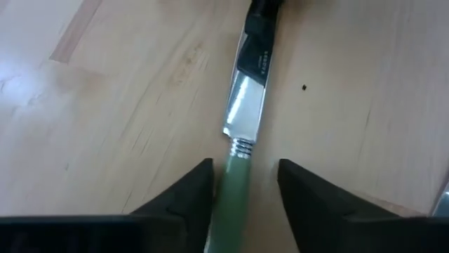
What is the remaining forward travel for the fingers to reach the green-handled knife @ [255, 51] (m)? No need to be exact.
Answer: 0.01 metres
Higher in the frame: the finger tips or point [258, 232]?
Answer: the finger tips
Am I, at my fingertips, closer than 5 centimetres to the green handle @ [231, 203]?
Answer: yes
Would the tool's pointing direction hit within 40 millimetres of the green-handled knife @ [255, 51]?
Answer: no
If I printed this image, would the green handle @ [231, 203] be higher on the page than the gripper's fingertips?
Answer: no
